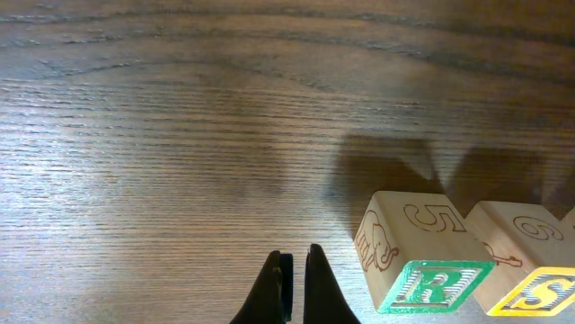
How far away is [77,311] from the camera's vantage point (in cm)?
13.8

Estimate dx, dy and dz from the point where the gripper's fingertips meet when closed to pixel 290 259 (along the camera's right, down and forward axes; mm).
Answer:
(2, -3, -2)

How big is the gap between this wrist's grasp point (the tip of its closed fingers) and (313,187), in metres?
0.03

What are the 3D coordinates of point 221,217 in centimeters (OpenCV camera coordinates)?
(-2.5, 2.0, 11.0)

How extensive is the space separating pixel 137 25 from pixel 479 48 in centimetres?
9.1

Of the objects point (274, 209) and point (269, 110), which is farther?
point (274, 209)

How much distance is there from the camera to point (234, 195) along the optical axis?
4.11 inches

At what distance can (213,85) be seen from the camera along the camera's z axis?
8.1 centimetres

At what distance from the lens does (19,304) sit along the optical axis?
13.1 cm

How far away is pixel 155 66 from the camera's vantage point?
0.08m

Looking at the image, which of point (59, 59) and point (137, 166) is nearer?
point (59, 59)

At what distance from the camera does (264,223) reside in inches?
4.48

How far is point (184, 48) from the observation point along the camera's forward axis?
0.246ft

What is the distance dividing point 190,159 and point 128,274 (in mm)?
70

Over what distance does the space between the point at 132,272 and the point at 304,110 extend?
10.2cm

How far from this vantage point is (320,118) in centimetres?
9.0

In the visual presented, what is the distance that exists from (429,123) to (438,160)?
0.02m

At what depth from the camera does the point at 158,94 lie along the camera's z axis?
81 millimetres

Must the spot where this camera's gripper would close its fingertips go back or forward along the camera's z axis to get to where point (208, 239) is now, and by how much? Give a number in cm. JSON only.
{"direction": "forward", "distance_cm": 2.1}

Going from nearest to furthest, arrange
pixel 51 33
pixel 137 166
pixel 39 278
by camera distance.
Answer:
1. pixel 51 33
2. pixel 137 166
3. pixel 39 278

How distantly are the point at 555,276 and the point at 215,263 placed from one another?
0.405 feet

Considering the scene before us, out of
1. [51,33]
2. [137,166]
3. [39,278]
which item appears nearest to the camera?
[51,33]

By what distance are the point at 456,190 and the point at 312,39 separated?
0.08m

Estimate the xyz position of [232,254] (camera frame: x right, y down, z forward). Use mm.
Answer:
(-23, 38, 123)

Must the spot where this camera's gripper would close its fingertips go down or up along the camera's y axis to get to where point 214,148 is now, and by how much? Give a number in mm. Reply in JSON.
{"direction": "up", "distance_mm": 38}

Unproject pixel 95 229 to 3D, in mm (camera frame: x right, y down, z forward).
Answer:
(-72, 25, 108)
